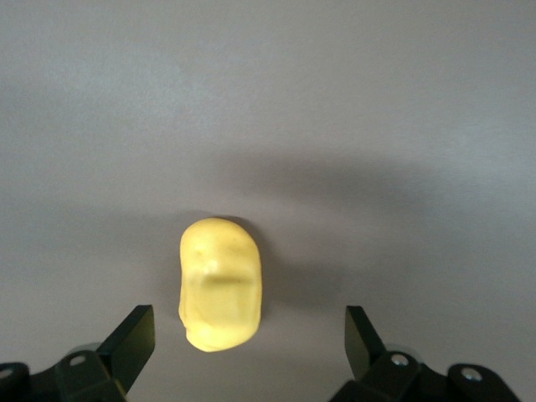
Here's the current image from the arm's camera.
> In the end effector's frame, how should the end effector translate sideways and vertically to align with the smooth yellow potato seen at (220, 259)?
2.0 cm left, 2.6 cm up.
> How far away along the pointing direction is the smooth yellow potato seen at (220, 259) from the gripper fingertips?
3.7 cm.
